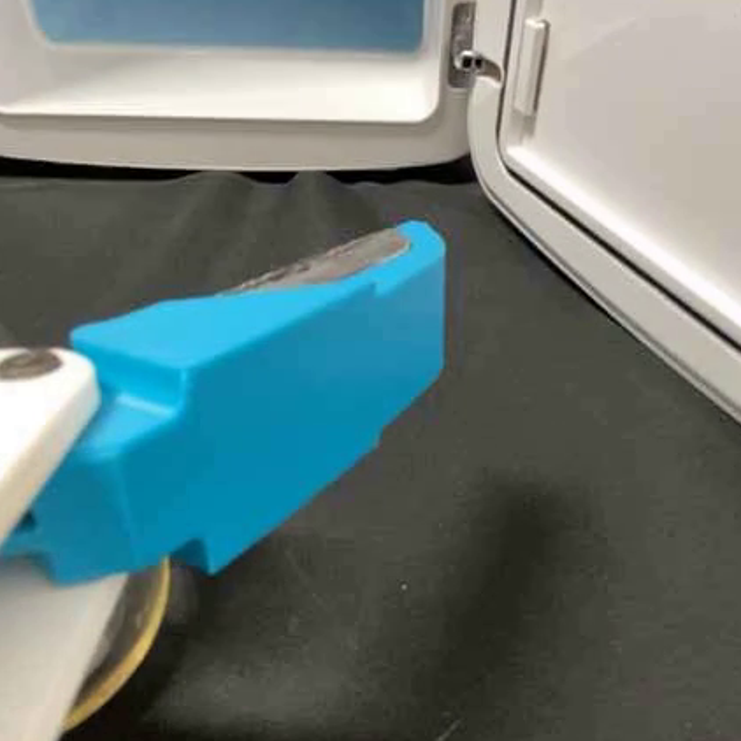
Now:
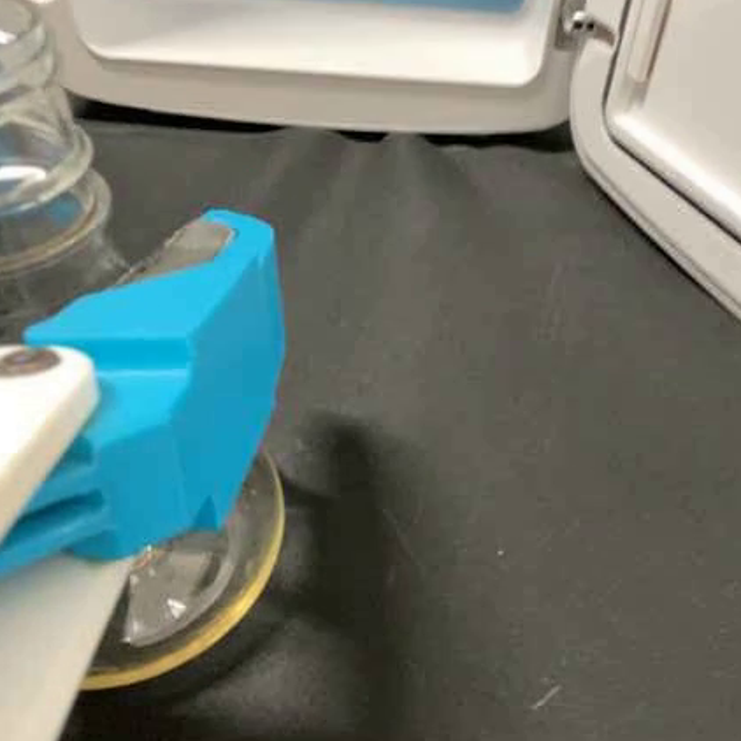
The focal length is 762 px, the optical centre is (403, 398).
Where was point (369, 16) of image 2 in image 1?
[273, 60]
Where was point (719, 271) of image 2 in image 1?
[613, 293]
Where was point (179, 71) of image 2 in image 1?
[82, 123]
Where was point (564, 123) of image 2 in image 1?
[465, 156]
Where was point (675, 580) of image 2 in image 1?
[573, 601]
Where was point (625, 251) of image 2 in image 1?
[528, 278]
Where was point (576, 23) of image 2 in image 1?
[465, 60]
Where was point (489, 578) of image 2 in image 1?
[391, 614]
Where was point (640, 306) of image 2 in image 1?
[541, 331]
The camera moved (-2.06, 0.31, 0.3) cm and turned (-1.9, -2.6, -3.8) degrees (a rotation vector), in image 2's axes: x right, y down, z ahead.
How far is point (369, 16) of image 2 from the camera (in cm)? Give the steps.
Same point in image 1: (273, 60)
Lens distortion: small
Without the rotation = (273, 60) rotated by (1.9, 2.6, 3.8) degrees = (330, 25)
Parallax in x = 330 − 369 = -39 px
Pixels from centre = 330 − 403 = -73 px
Depth = (focal length × move right − pixels from centre × move ahead) ÷ parallax = (762 × (-2.06) − (-73) × 0.3) ÷ (-39) = (-1569.72 − (-21.9)) ÷ (-39) = -1547.82 ÷ (-39) = 39.7 cm
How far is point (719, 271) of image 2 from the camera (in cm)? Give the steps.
Same point in image 1: (613, 293)
Lens distortion: small
Without the rotation = (613, 293) rotated by (1.9, 2.6, 3.8) degrees = (659, 281)
Parallax in x = 659 − 719 = -60 px
Pixels from centre = 659 − 403 = 256 px
Depth = (focal length × move right − pixels from centre × move ahead) ÷ parallax = (762 × (-2.06) − 256 × 0.3) ÷ (-60) = (-1569.72 − 76.8) ÷ (-60) = -1646.52 ÷ (-60) = 27.4 cm
